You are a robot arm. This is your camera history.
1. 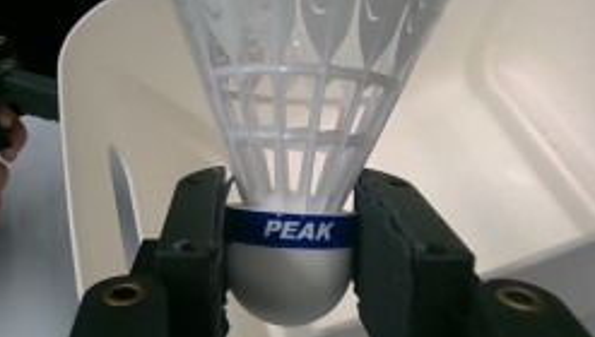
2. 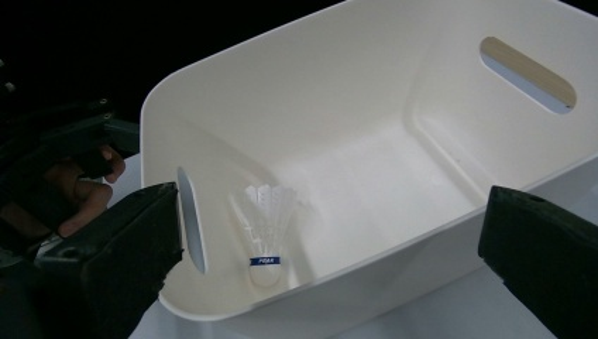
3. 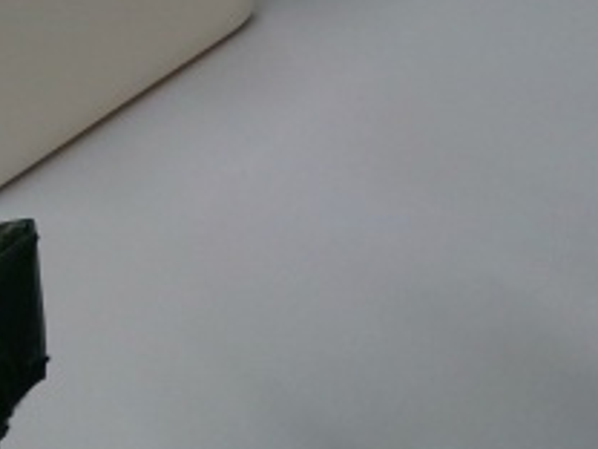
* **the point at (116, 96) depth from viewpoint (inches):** 14.2
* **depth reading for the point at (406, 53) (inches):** 13.3
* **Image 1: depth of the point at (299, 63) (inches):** 2.8
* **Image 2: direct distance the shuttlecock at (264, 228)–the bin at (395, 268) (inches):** 7.0
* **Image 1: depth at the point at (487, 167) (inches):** 12.7
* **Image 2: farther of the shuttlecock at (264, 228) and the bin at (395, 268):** shuttlecock
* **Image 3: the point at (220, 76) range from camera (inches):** 14.7
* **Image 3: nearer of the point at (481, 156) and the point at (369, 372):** point at (369, 372)
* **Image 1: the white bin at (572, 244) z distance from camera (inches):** 5.7
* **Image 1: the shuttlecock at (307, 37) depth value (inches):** 2.8
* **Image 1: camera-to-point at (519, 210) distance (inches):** 12.0
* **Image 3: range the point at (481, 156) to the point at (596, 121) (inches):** 1.9
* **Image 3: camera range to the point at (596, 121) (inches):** 10.3
